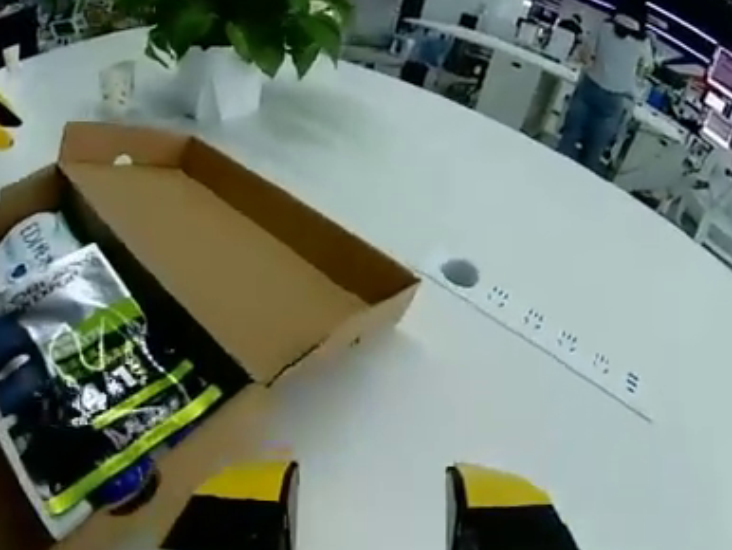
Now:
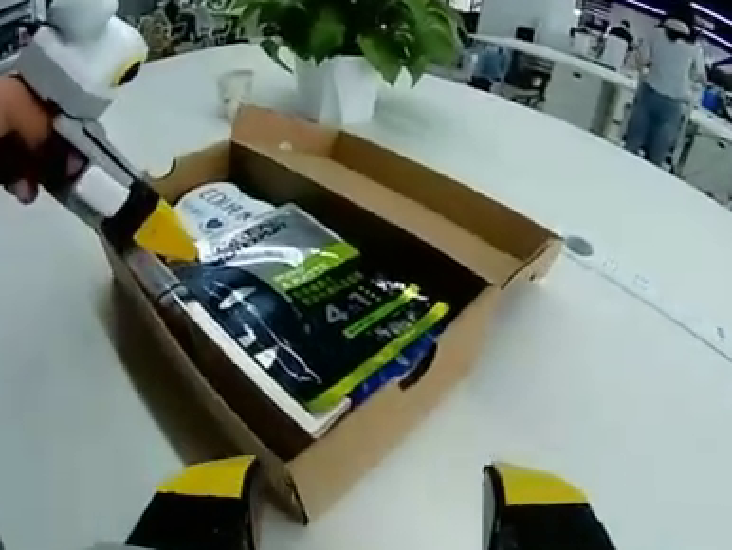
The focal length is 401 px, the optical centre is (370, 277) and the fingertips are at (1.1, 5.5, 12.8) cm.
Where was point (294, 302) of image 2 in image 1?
[57, 378]
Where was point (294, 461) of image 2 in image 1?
out of view
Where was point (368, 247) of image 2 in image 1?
[155, 305]
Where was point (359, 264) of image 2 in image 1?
[138, 328]
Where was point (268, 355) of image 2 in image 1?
[24, 441]
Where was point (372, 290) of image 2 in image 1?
[141, 365]
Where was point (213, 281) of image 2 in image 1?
out of view
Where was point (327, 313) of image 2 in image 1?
[84, 395]
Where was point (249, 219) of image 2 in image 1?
[50, 264]
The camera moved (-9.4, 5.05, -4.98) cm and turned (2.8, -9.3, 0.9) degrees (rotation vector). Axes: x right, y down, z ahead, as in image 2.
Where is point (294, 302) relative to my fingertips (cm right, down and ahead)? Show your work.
Same point in image 1: (57, 378)
Lens distortion: too large to triangulate
Depth by eye ≈ 23.3 cm
Right of the camera = (x - centre x) × depth / focal length = (294 - 370) × 23.3 / 401 = -4.4 cm
Down from the camera = (y - centre y) × depth / focal length = (302 - 277) × 23.3 / 401 = 1.5 cm
Offset = (right, down, depth) - fingertips = (-4.4, 1.5, 23.3) - (1.1, 5.5, 12.8) = (-5.5, -4.0, 10.5) cm
Would the fingertips close on that exact spot? no
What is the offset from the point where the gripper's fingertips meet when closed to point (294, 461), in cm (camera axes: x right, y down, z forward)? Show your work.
Same point in image 1: out of view, so can't triangulate
Depth by eye ≈ 13.6 cm
Right of the camera ≈ -2.8 cm
Down from the camera ≈ 6.9 cm
Offset = (right, down, depth) - fingertips = (-2.8, 6.9, 13.6) - (1.1, 5.5, 12.8) = (-3.9, 1.4, 0.8) cm
Would the fingertips close on that exact spot? maybe
